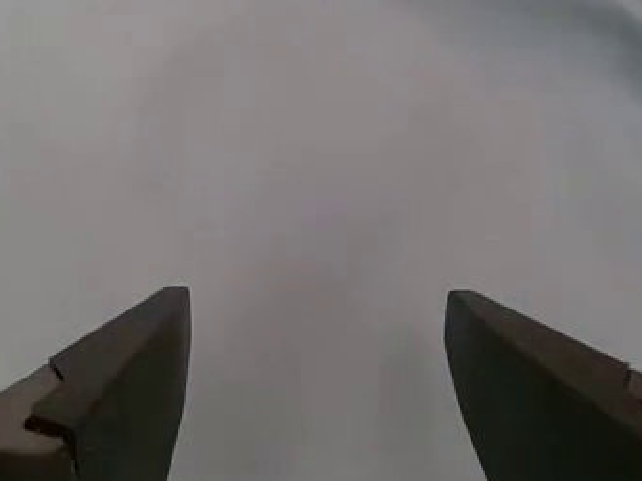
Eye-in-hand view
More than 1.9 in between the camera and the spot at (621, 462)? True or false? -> True
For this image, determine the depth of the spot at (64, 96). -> 6.1 in
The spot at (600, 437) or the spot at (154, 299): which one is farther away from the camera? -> The spot at (154, 299)
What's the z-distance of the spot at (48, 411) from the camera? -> 2.4 in
